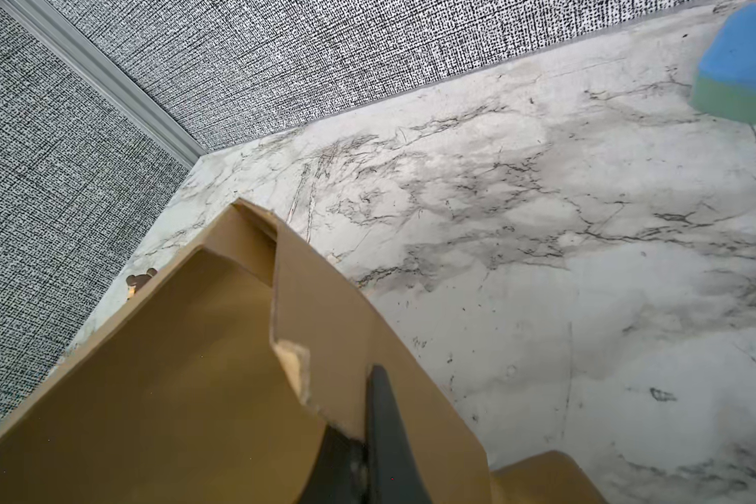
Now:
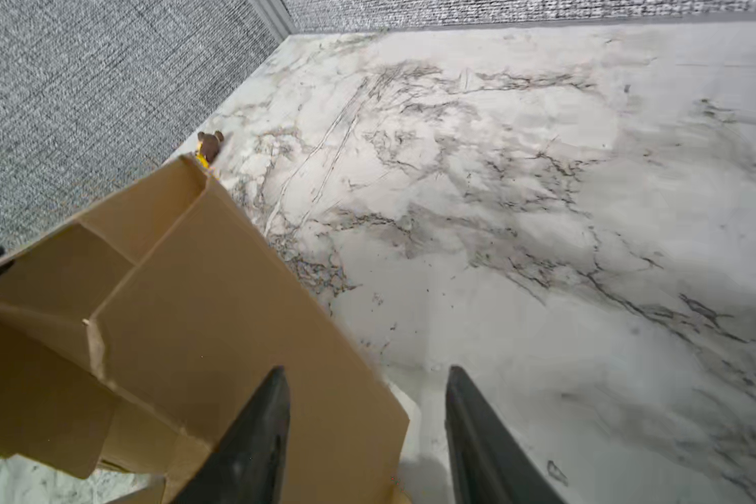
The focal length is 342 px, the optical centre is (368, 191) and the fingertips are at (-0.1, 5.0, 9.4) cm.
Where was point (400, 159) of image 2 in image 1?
[376, 215]
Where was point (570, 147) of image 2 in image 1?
[516, 151]
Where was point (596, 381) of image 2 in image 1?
[641, 304]
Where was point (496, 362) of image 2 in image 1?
[558, 334]
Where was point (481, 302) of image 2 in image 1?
[516, 294]
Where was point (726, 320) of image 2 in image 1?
[692, 216]
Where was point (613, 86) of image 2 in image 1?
[521, 102]
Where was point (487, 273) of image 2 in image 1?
[507, 269]
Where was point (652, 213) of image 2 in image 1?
[600, 170]
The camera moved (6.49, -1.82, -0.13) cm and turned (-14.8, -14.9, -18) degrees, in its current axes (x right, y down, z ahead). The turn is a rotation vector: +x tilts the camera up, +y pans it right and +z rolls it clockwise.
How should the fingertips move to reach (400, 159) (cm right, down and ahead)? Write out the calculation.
Match in image 1: (376, 215)
Lens distortion: small
Without the rotation = (376, 215) rotated by (14.8, 14.9, 18) degrees = (473, 142)
Parallax in x = 473 - 400 = 73 px
Pixels from centre = 473 - 368 = 105 px
Depth = (focal length · move right - pixels from centre · move ahead) / parallax = (342 · 6.49 - 105 · (-0.13)) / 73 = (2219.58 - (-13.65)) / 73 = 2233.23 / 73 = 30.6 cm
Right of the camera ≈ 2.9 cm
Down from the camera ≈ -2.7 cm
From the fingertips = (right, down, depth) - fingertips = (2.9, -2.7, 30.6) - (-0.1, 5.0, 9.4) = (3.0, -7.7, 21.2) cm
Would the fingertips close on that exact spot? no
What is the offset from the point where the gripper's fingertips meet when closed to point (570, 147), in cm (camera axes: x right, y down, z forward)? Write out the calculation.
Match in image 1: (516, 151)
Lens distortion: small
Without the rotation = (516, 151) rotated by (14.8, 14.9, 18) degrees = (672, 119)
Parallax in x = 672 - 570 = 102 px
Pixels from centre = 672 - 368 = 304 px
Depth = (focal length · move right - pixels from centre · move ahead) / parallax = (342 · 6.49 - 304 · (-0.13)) / 102 = (2219.58 - (-39.52)) / 102 = 2259.1 / 102 = 22.1 cm
Right of the camera ≈ 13.1 cm
Down from the camera ≈ -2.7 cm
From the fingertips = (right, down, depth) - fingertips = (13.1, -2.7, 22.1) - (-0.1, 5.0, 9.4) = (13.2, -7.7, 12.7) cm
Would the fingertips close on that exact spot? no
